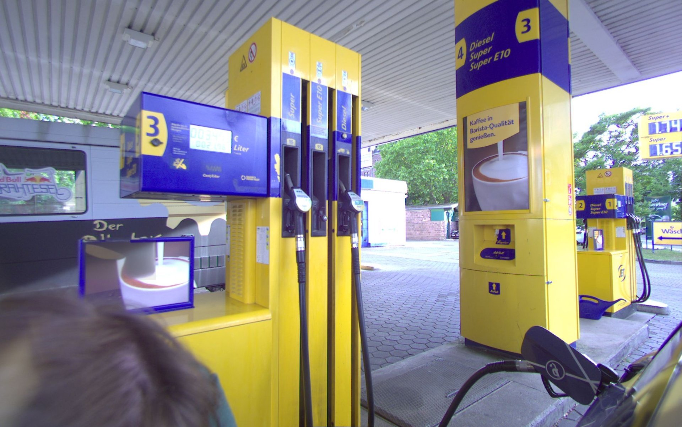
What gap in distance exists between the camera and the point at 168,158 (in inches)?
53.7

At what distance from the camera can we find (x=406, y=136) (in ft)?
43.0

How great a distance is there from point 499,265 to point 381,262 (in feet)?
14.5

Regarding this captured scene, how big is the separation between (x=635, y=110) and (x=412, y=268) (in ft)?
66.6

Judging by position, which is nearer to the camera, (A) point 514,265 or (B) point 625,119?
(A) point 514,265

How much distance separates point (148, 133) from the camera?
4.35 ft

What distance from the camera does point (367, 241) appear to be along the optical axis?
23.5m

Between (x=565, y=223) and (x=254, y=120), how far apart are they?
11.0 feet

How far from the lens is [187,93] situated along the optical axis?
4.31 feet

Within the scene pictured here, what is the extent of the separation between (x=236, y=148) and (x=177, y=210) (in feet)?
13.5

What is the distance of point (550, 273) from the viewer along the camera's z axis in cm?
1143

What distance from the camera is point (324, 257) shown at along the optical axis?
34.0 feet

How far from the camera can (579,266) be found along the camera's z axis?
538 cm

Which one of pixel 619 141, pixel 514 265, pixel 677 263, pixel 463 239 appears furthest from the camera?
pixel 619 141

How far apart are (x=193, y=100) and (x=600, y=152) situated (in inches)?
1120

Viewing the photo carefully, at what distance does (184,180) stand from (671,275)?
15.5 m

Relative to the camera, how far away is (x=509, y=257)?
56.1 ft

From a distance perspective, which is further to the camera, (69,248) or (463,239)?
(69,248)

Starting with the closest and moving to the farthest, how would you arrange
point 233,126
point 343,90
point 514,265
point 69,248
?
point 233,126 → point 343,90 → point 69,248 → point 514,265

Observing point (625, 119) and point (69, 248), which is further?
point (625, 119)

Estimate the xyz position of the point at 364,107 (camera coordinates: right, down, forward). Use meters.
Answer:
(0.16, -0.56, 2.02)

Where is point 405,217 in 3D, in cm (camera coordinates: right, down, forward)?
(503, 56, 2571)

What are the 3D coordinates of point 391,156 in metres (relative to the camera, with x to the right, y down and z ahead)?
(6.12, -5.68, 39.01)
